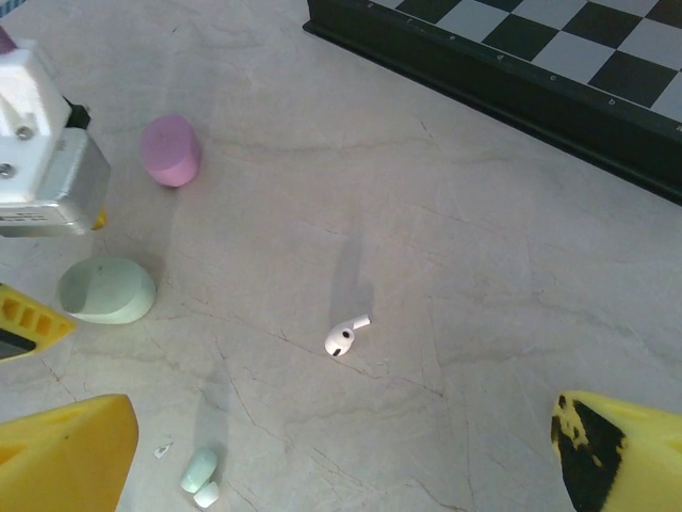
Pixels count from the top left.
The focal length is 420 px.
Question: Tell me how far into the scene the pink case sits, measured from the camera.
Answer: Approximately 0.311 metres

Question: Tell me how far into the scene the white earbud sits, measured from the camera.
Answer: Approximately 0.235 metres

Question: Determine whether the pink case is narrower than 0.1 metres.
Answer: Yes

